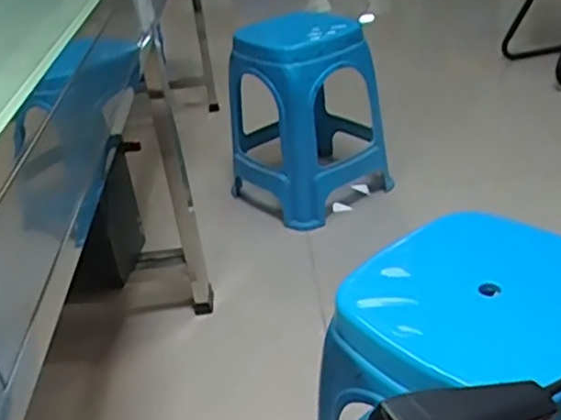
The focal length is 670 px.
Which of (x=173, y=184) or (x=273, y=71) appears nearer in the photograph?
(x=173, y=184)

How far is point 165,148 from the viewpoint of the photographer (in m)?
1.245

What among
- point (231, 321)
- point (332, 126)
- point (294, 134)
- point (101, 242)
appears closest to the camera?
point (101, 242)

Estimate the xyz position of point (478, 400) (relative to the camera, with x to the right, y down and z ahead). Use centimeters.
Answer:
(7.9, 7.6, 26.5)

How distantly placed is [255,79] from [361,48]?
0.254 metres

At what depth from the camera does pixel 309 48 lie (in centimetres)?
149.9

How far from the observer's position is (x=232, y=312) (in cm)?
137.1

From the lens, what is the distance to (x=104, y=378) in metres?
1.238

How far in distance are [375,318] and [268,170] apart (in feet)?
3.234

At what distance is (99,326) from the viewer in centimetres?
126.5

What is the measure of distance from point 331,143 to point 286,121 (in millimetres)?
428

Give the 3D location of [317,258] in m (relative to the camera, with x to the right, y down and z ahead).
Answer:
(0.092, 0.121, 1.668)

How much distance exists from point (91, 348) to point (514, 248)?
0.817m

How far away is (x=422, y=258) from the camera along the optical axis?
29.57 inches

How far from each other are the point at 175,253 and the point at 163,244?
0.109 ft

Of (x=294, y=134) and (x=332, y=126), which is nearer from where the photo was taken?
(x=294, y=134)

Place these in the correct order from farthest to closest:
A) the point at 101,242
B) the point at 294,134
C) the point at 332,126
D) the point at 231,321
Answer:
the point at 332,126, the point at 294,134, the point at 231,321, the point at 101,242

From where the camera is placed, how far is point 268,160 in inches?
64.47

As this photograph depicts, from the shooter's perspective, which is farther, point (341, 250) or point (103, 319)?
point (341, 250)

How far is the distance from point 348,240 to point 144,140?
2.062 ft

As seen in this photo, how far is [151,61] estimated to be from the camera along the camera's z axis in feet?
3.716

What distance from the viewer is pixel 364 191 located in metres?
1.718

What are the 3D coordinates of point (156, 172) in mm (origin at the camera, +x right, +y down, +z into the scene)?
(-242, -72, 1308)
